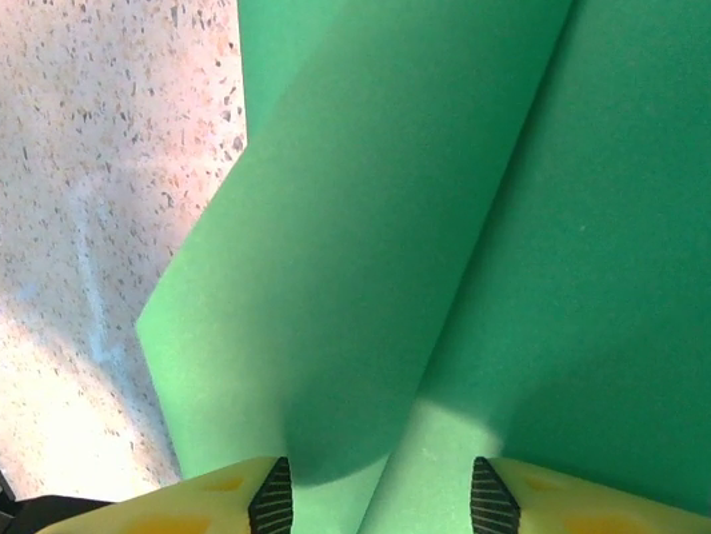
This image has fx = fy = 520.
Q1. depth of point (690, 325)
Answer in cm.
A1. 6.7 centimeters

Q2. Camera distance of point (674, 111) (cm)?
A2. 6.4 centimeters

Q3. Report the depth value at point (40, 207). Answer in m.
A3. 0.218 meters

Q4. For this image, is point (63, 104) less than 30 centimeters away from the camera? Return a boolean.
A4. true

